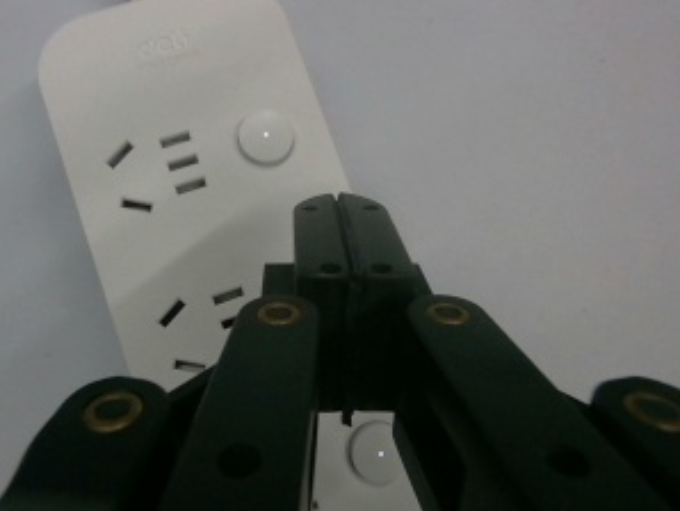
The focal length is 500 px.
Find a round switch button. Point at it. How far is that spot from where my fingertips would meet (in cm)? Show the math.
Where the fingertips would meet: pixel (323, 236), depth ≈ 10.8 cm
Round switch button: pixel (268, 138), depth ≈ 12.9 cm
Ahead = object depth − fingertip depth = 12.9 − 10.8 = 2.1 cm
Right of the fingertips ≈ -1.3 cm
Down from the fingertips ≈ -2.7 cm
Straight-line distance = √(ahead² + right² + down²) = √(2.1² + (-1.3)² + (-2.7)²) = 3.7 cm
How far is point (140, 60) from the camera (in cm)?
13.0
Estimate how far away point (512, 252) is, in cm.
16.6
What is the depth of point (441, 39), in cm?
17.4
